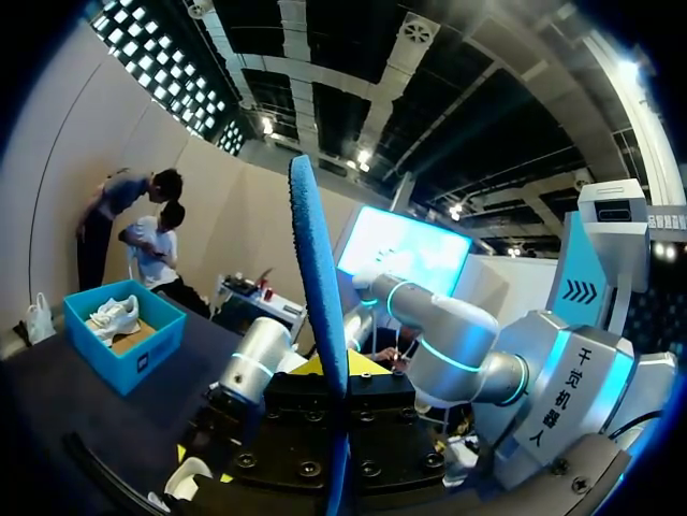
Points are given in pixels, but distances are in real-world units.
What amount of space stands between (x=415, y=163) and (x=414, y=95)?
241.1 cm

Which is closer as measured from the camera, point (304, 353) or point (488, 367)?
point (488, 367)

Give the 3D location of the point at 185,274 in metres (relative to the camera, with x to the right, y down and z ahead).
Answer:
(-1.867, 0.138, 2.248)

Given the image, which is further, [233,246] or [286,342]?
[233,246]

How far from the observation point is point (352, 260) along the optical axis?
208.2 centimetres

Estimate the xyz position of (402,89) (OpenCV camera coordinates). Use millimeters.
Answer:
(1194, -3423, 3416)

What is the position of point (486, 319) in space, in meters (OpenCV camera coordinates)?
(0.230, 0.090, 0.300)

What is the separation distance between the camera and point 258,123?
6143mm

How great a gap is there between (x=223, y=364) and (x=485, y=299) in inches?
107.75

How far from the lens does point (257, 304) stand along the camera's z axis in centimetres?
173.2

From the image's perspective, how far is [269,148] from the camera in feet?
22.383

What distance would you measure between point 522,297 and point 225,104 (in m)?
8.384

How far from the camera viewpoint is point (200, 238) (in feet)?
7.498

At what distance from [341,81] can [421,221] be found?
159.31 inches

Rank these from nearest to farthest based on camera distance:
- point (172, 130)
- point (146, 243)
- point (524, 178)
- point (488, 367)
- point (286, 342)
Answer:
point (488, 367), point (286, 342), point (146, 243), point (172, 130), point (524, 178)

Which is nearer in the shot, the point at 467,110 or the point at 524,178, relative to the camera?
the point at 467,110

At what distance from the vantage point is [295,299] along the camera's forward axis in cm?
234.0

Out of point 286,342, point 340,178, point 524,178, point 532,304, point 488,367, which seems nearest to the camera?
point 488,367

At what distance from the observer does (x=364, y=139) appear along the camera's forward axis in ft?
18.079

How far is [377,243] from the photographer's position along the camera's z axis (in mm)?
1956

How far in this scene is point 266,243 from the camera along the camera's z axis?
93.56 inches

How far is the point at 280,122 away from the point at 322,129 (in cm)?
148.1

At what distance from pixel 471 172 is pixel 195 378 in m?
6.552
